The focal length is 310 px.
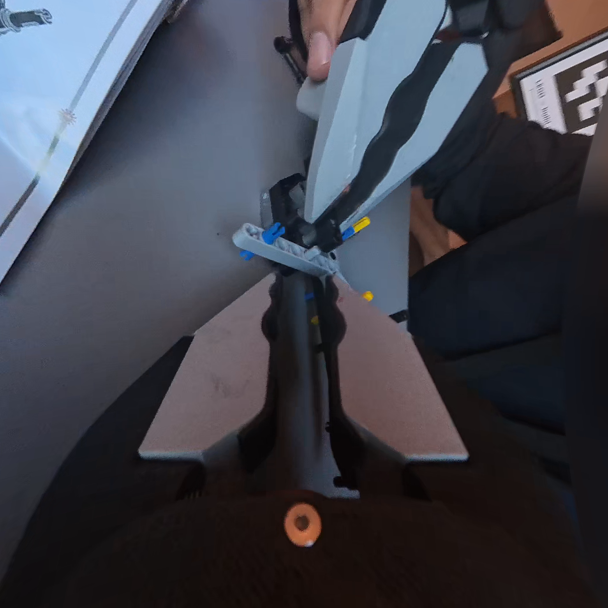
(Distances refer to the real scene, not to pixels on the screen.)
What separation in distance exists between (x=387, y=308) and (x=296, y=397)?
12.9 centimetres

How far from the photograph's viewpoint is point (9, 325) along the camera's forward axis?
0.087 m

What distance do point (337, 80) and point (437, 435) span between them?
0.121 m

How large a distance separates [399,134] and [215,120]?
92mm

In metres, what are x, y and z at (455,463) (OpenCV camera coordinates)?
(0.030, 0.032, 0.062)

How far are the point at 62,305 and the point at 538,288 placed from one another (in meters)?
0.298

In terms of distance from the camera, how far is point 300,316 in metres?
0.178

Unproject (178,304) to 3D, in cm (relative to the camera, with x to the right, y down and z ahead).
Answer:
(-5.0, 0.0, 12.5)

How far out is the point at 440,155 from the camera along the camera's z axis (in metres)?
0.339

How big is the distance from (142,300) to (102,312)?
0.014m

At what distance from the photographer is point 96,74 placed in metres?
0.095

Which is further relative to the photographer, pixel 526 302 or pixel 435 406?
pixel 526 302

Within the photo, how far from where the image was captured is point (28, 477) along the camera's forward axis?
0.274ft

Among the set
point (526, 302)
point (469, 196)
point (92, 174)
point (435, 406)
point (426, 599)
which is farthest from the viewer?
point (469, 196)

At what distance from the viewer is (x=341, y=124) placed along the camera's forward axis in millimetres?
118

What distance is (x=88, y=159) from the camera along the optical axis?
11.2 centimetres

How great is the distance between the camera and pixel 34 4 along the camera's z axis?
0.087m

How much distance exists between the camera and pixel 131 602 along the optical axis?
4.2cm

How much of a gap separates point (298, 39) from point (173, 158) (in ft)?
0.418

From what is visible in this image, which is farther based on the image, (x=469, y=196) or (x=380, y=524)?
(x=469, y=196)

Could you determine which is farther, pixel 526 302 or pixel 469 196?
pixel 469 196

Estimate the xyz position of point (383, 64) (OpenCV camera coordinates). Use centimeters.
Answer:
(2.9, -8.6, 11.3)

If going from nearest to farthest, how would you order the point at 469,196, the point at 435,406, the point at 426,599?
1. the point at 426,599
2. the point at 435,406
3. the point at 469,196
